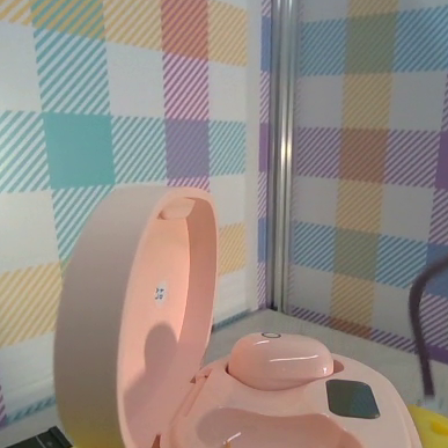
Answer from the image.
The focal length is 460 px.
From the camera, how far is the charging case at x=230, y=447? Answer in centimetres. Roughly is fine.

Roughly 7 cm from the viewpoint.

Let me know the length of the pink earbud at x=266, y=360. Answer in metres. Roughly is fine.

My estimate is 0.02 m.

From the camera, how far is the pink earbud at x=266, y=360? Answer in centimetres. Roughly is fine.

It's 9 cm away.

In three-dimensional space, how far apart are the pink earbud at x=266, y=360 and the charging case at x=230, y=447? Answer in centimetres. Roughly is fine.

Estimated: 2 cm.

